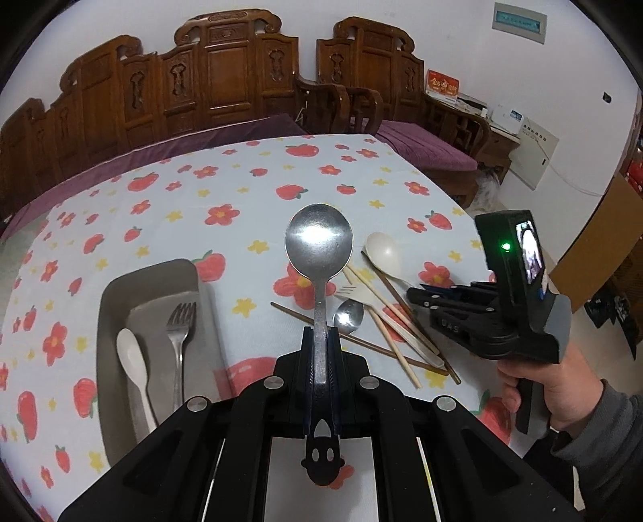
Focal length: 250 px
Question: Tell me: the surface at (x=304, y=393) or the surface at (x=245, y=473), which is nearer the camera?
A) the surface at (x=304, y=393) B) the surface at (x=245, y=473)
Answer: B

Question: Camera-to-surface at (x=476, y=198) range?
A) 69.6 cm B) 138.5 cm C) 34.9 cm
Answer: B

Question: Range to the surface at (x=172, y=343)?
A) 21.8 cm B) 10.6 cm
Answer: A

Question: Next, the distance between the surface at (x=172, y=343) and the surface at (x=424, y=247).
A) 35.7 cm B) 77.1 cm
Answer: A

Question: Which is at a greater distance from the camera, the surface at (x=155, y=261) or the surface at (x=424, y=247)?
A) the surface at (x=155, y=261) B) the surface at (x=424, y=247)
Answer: B

